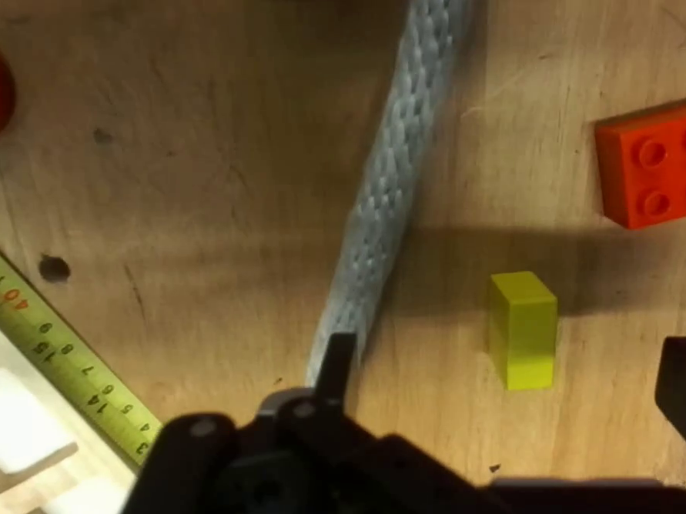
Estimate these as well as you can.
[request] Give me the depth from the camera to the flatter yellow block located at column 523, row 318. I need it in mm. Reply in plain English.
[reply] The depth of the flatter yellow block located at column 523, row 318 is 178 millimeters.
